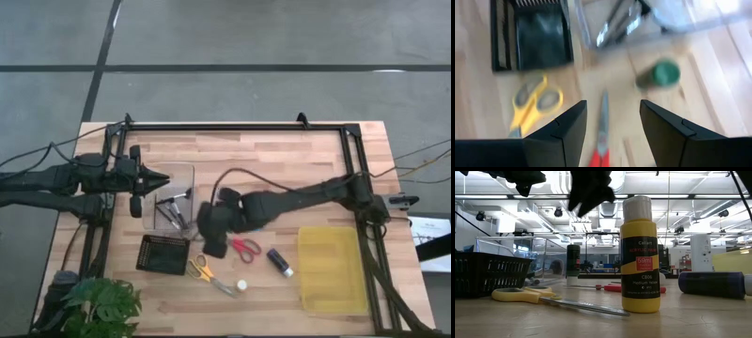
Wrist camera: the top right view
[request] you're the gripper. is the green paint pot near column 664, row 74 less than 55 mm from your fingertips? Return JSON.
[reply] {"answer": false}
